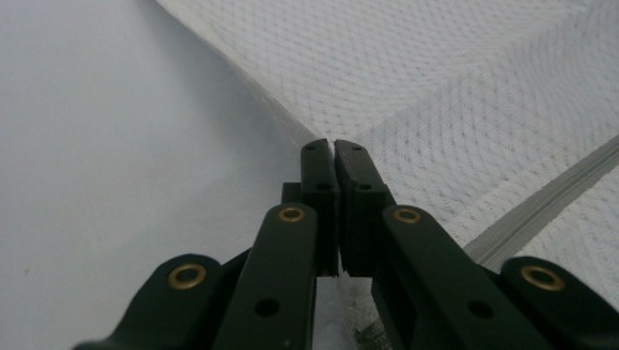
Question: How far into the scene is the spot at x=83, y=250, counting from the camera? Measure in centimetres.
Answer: 12 cm.

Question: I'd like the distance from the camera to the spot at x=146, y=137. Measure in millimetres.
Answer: 141 mm.

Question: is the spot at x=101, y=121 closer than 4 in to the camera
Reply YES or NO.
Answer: NO.

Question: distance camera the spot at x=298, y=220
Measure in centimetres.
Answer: 7 cm.

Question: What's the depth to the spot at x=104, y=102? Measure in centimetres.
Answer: 15 cm.

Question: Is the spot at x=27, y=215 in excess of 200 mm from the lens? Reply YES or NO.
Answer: NO.

